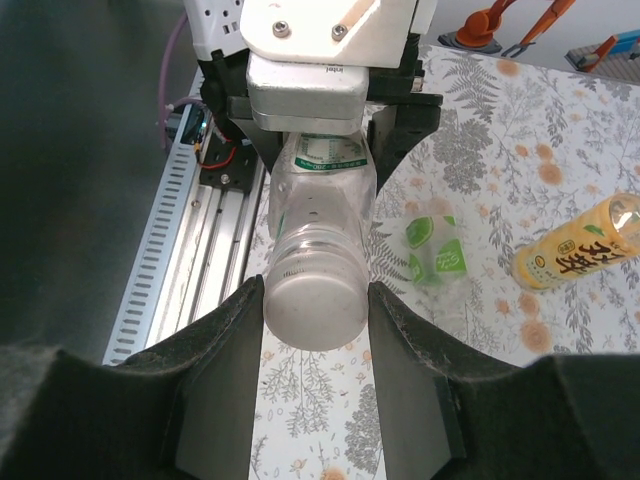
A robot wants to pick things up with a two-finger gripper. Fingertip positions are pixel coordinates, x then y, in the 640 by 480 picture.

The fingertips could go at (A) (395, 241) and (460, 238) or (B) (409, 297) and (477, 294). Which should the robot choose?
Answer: A

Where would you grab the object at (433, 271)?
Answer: [[397, 252], [462, 245]]

